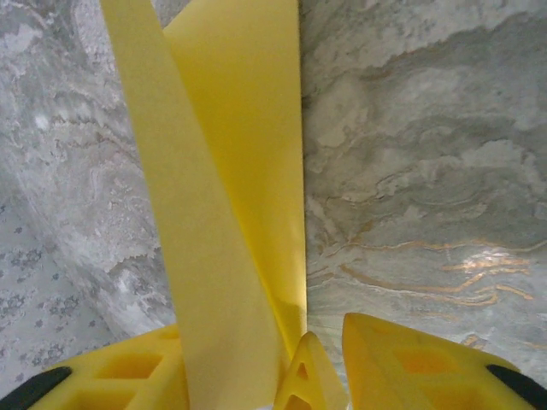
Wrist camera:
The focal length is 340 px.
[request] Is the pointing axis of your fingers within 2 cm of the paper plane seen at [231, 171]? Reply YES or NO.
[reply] NO.
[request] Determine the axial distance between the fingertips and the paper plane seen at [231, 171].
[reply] About 2.0 in.
